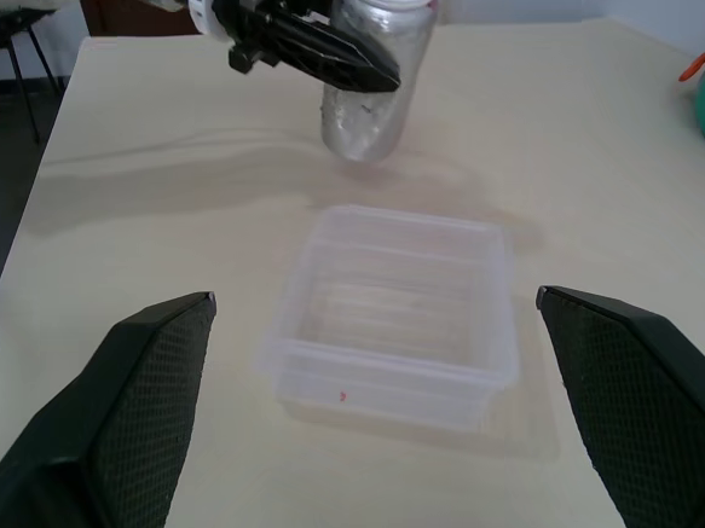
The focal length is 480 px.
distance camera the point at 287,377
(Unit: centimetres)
Around 23.6 cm.
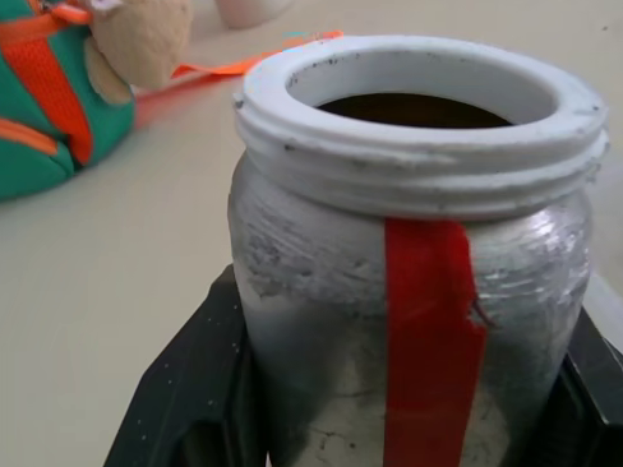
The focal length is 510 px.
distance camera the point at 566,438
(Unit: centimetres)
Around 5.9 cm.
